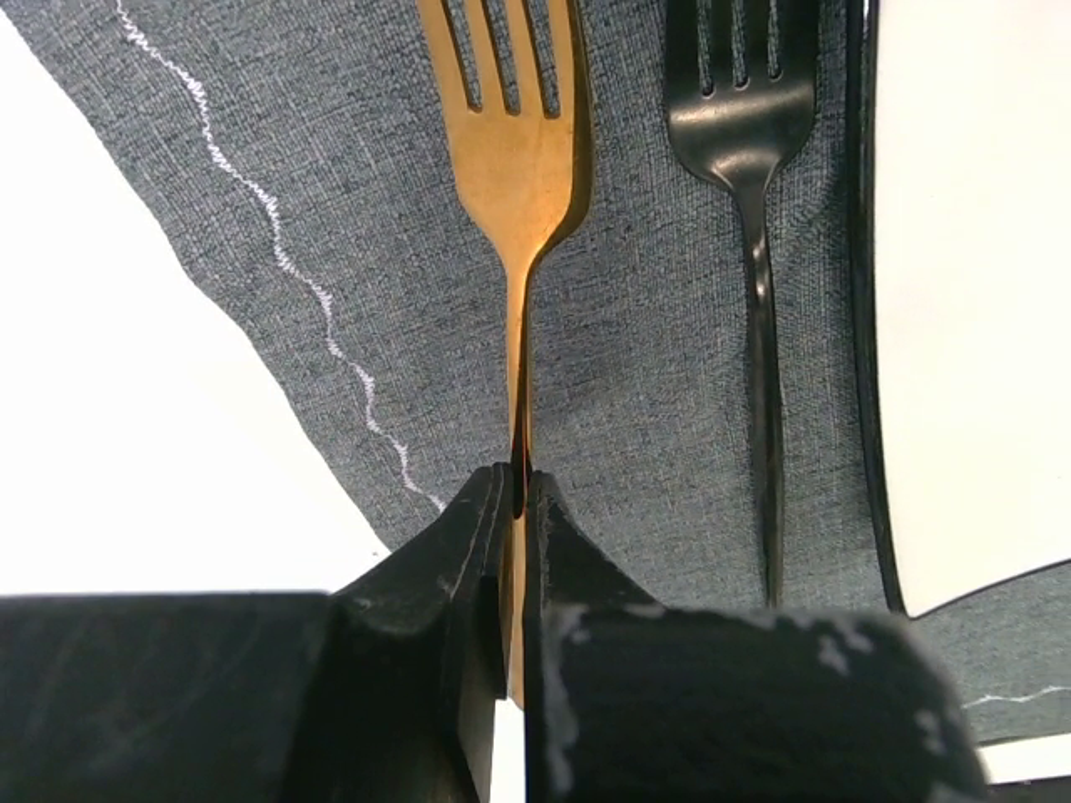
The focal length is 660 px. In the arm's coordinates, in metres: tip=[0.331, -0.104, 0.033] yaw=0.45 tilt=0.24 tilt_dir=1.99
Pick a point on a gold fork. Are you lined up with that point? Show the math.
Gold fork: pixel (522, 163)
Going straight down, the gripper lands at: (524, 426)
Error right in the image ~ 0.002 m
Error up in the image ~ 0.072 m
Image right, in the arm's axes = (cos(yaw), sin(yaw)) = (cos(0.45), sin(0.45)) = (0.900, 0.435)
Image up, in the arm's axes = (-sin(yaw), cos(yaw)) = (-0.435, 0.900)
Move = error right * image right + error up * image up = 0.002 * (0.900, 0.435) + 0.072 * (-0.435, 0.900) = (-0.030, 0.066) m
Target = tip + move = (0.331, -0.104) + (-0.030, 0.066) = (0.301, -0.038) m
Distance to move = sqrt((-0.030)**2 + 0.066**2) = 0.072 m
Lined up (within 0.02 m)? 0.072 >= 0.02, so no
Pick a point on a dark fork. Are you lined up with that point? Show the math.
Dark fork: pixel (733, 132)
Going straight down, the gripper lands at: (524, 426)
Error right in the image ~ 0.041 m
Error up in the image ~ 0.071 m
Image right, in the arm's axes = (cos(yaw), sin(yaw)) = (cos(0.45), sin(0.45)) = (0.900, 0.435)
Image up, in the arm's axes = (-sin(yaw), cos(yaw)) = (-0.435, 0.900)
Move = error right * image right + error up * image up = 0.041 * (0.900, 0.435) + 0.071 * (-0.435, 0.900) = (0.006, 0.082) m
Target = tip + move = (0.331, -0.104) + (0.006, 0.082) = (0.337, -0.022) m
Distance to move = sqrt(0.006**2 + 0.082**2) = 0.082 m
Lined up (within 0.02 m)? 0.082 >= 0.02, so no
